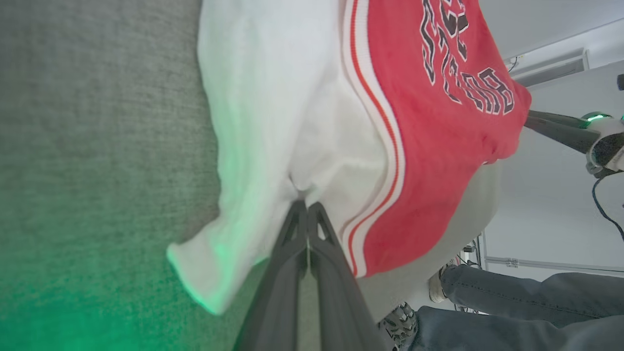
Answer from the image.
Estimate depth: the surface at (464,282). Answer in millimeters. 887 millimeters.
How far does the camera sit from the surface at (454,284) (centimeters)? 91.5 centimeters.
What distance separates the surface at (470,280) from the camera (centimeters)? 87.7 centimeters.
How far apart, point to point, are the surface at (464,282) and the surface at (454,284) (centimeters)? 4.4 centimeters.
